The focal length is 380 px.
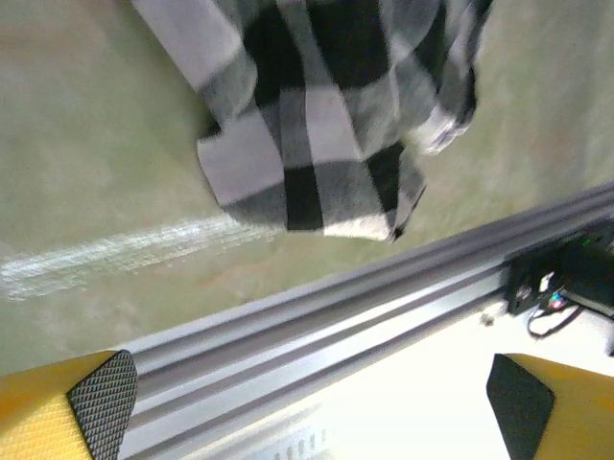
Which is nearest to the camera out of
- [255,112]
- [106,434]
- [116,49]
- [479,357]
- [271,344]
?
[106,434]

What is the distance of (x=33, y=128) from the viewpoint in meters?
0.15

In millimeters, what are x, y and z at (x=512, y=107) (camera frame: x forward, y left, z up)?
(297, -163, 97)

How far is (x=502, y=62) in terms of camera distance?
27.4 cm

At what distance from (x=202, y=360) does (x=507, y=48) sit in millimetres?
302

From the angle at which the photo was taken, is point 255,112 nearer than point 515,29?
Yes

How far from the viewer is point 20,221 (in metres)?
0.16

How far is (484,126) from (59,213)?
284mm

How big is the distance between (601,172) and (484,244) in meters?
0.18

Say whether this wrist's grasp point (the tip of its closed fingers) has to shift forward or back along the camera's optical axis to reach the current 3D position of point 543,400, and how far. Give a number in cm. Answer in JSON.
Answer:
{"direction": "back", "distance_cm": 2.3}

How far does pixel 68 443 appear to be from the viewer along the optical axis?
2.75 inches

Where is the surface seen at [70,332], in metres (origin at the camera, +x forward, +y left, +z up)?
(0.186, 0.118, -0.051)

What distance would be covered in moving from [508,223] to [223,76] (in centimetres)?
32.8

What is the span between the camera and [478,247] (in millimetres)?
351

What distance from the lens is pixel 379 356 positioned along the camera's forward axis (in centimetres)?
32.4

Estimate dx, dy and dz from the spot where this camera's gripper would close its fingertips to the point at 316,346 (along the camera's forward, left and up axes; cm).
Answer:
(18.4, -0.6, -5.7)

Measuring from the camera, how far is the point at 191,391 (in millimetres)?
237

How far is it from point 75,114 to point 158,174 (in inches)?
1.65

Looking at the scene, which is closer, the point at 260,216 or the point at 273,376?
the point at 260,216

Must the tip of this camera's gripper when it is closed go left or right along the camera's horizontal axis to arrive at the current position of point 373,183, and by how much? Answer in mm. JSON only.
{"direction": "right", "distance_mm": 36}

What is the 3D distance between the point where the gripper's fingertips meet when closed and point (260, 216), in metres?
0.11

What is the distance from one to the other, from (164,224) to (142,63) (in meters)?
0.07

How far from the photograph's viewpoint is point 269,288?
238 mm

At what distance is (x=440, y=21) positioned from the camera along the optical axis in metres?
0.20

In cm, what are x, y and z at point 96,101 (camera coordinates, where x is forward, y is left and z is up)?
(15.8, 8.9, 5.5)

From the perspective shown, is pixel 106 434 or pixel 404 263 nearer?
pixel 106 434

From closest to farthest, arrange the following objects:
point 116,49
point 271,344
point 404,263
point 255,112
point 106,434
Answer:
1. point 106,434
2. point 116,49
3. point 255,112
4. point 271,344
5. point 404,263
